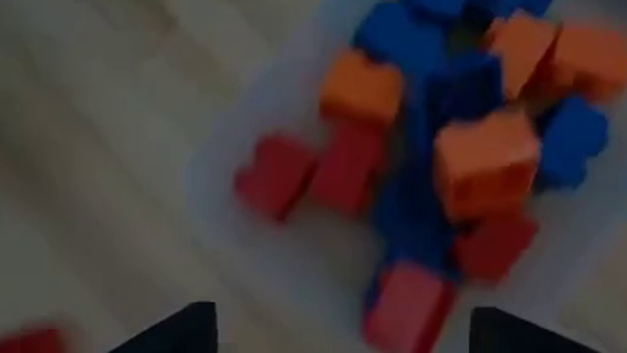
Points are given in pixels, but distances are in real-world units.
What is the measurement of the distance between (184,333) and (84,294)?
0.600 ft

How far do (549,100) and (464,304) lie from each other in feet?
0.310

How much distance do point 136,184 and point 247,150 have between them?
2.11 inches

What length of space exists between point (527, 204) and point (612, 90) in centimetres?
5.7

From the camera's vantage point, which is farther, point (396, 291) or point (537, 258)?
point (537, 258)

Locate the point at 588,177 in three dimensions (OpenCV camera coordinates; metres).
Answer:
(0.123, 0.001, 0.251)

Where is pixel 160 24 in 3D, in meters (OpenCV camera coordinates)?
(-0.072, -0.071, 0.265)

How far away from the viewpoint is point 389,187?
229 millimetres

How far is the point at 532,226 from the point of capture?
0.214 m

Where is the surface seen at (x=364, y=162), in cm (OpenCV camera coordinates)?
(2.0, -0.5, 22.2)

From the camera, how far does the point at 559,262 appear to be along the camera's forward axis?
0.806 feet

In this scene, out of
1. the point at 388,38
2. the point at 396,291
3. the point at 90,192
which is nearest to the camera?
the point at 396,291

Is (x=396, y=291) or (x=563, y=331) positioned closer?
(x=396, y=291)

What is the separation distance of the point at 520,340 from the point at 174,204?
193 mm

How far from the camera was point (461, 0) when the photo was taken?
22.9 cm

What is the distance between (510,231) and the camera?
214 millimetres

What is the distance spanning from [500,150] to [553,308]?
9.4 cm

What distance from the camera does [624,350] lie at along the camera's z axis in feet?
0.786

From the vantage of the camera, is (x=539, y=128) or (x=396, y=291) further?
(x=539, y=128)

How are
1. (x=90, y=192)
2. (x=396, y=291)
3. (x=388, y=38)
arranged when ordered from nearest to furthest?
1. (x=396, y=291)
2. (x=388, y=38)
3. (x=90, y=192)

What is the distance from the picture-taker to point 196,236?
25.1cm

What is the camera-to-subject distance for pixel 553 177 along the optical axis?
8.66 inches

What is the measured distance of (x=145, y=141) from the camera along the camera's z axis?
25.7 cm
